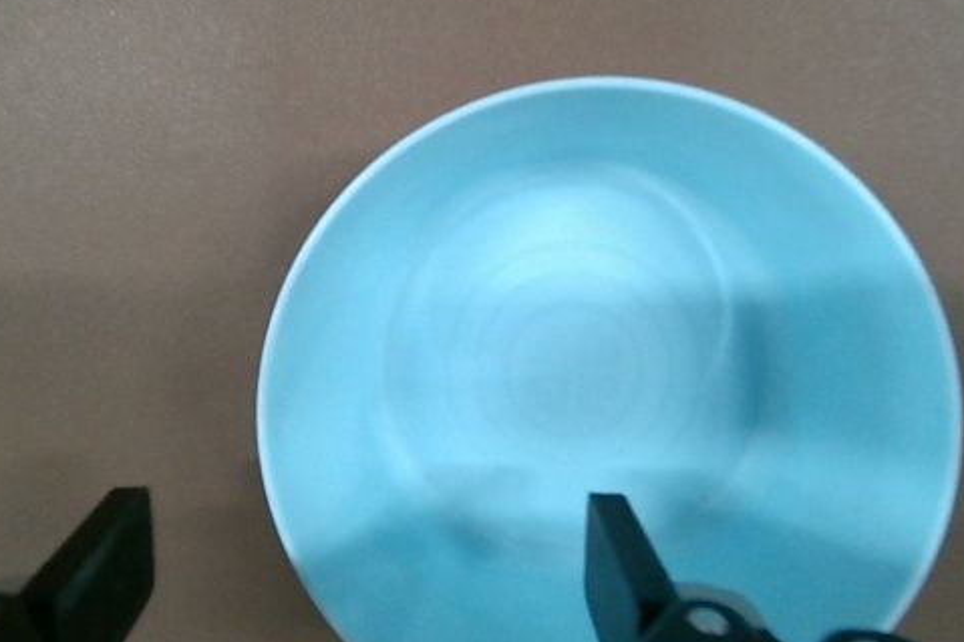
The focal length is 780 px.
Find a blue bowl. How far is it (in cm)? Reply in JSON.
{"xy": [624, 391], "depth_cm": 17.6}
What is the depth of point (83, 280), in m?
0.188
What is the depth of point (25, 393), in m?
0.191
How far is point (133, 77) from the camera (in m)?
0.184
